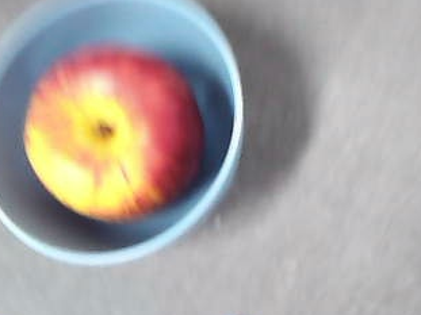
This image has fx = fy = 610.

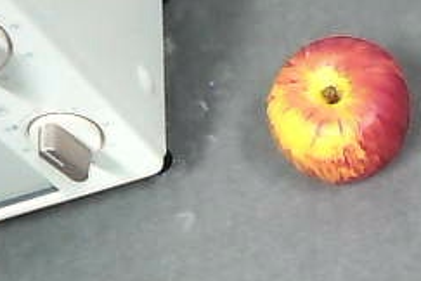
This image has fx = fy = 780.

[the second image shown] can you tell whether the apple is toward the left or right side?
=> Right.
